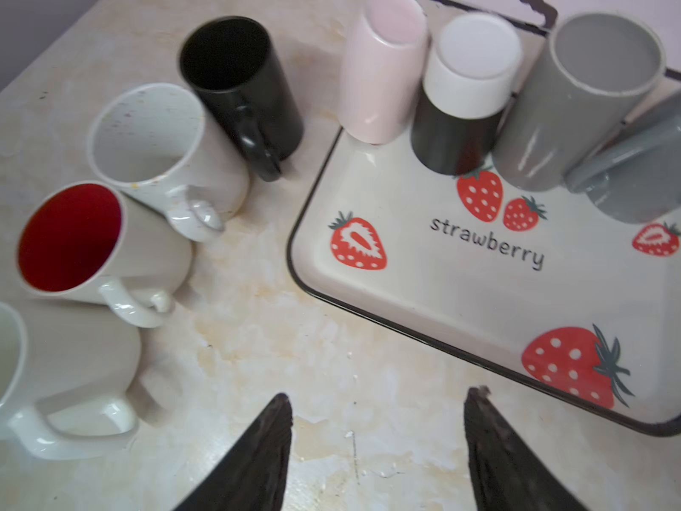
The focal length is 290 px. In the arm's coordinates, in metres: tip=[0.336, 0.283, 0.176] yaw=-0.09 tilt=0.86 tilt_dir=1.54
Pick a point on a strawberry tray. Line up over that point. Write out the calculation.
Strawberry tray: pixel (465, 310)
Going straight down, the gripper lands at: (384, 382)
Gap right in the picture: about 0.073 m
Gap up in the picture: about 0.056 m
Picture right, in the arm's axes = (cos(yaw), sin(yaw)) = (cos(-0.09), sin(-0.09)) = (0.996, -0.090)
Picture up, in the arm's axes = (-sin(yaw), cos(yaw)) = (0.090, 0.996)
Move = gap right * picture right + gap up * picture up = 0.073 * (0.996, -0.090) + 0.056 * (0.090, 0.996) = (0.078, 0.049) m
Target = tip + move = (0.336, 0.283) + (0.078, 0.049) = (0.414, 0.332) m
Distance to move = sqrt(0.078^2 + 0.049^2) = 0.092 m
Already lined up (within 0.02 m)? 0.092 >= 0.02, so no
